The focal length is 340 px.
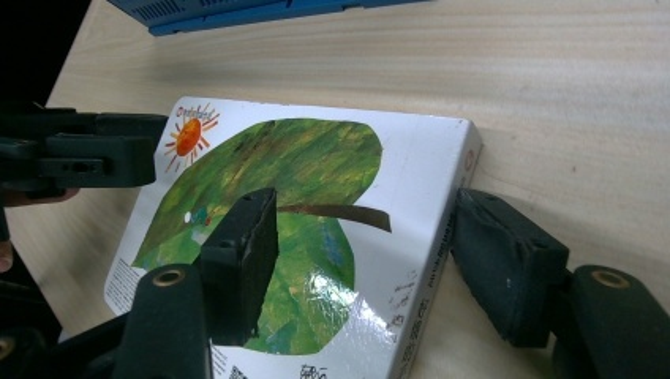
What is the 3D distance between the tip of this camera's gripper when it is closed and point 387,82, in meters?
0.059

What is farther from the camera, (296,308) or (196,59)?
(196,59)

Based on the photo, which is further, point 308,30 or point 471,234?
point 308,30

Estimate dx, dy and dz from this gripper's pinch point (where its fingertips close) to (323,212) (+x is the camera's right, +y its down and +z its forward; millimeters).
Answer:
(-13, 0, 7)

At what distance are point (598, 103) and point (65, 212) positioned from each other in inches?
14.28

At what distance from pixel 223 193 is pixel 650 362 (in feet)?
0.465

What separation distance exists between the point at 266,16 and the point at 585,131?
0.548ft

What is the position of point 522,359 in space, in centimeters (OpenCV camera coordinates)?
(5.0, 4.5, 9.0)

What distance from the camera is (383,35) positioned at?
146 mm

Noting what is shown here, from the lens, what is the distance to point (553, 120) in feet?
0.332

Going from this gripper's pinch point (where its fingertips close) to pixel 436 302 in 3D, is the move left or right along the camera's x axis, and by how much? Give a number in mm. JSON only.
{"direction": "right", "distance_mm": 23}

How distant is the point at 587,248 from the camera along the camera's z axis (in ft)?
0.292

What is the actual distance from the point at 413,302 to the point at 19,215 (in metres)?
0.434

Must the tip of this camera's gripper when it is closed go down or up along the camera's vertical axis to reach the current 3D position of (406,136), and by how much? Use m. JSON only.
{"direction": "up", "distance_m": 0.023}

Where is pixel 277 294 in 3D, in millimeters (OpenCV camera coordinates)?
(-17, 32, 104)

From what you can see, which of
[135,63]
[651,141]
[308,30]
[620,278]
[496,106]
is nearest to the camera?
[620,278]

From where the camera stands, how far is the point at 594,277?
0.206 ft

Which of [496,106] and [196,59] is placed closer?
[496,106]

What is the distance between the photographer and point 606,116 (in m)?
0.094

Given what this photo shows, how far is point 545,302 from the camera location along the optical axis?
6.5cm

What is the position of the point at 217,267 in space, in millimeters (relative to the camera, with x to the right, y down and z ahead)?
(-23, 16, 69)

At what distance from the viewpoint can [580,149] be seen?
0.314ft

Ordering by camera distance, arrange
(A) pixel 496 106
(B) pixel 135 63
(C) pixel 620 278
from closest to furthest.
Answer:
1. (C) pixel 620 278
2. (A) pixel 496 106
3. (B) pixel 135 63

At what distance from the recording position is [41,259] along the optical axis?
29.1 centimetres

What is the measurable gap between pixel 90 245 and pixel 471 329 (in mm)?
262

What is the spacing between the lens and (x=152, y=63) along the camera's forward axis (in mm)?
272

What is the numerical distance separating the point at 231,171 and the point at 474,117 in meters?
0.103
